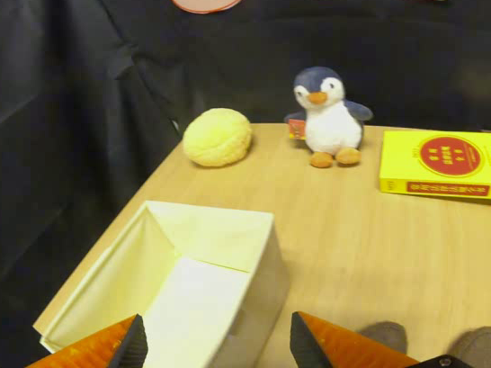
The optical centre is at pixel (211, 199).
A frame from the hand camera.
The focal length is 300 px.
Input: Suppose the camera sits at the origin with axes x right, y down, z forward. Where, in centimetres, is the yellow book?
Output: 40.9, -7.0, 40.3
